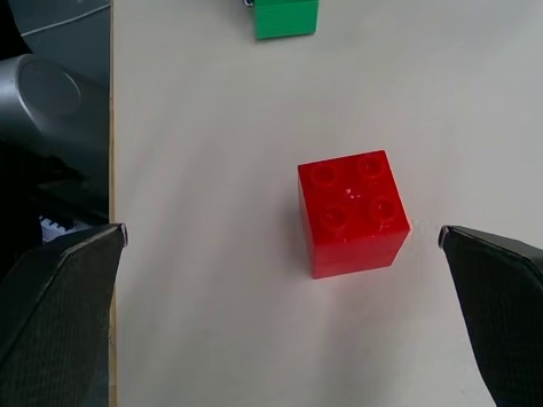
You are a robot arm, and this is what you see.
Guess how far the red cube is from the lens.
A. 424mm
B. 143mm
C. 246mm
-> B
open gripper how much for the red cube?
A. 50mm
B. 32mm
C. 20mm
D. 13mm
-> B
